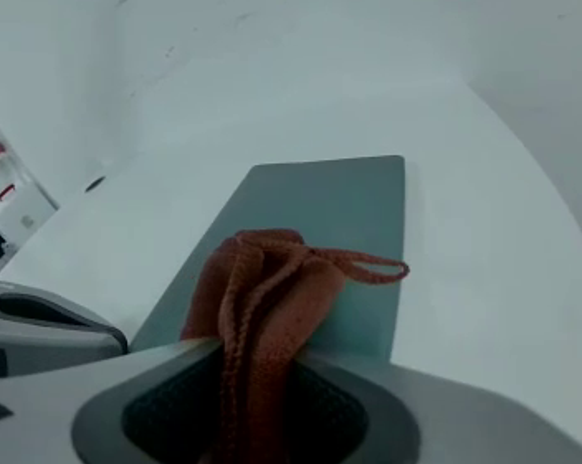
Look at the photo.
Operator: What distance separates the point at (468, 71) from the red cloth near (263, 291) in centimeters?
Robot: 40.1 centimeters.
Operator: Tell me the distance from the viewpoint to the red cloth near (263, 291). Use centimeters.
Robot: 9.9 centimeters.
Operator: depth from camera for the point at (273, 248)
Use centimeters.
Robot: 11.1 centimeters.
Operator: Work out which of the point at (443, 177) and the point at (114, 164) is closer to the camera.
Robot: The point at (443, 177).
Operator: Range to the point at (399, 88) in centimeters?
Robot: 32.6 centimeters.
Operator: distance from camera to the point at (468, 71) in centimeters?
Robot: 27.8 centimeters.
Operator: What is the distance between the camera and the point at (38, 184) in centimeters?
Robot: 88.2 centimeters.
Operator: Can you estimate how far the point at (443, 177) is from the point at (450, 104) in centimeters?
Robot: 15.3 centimeters.
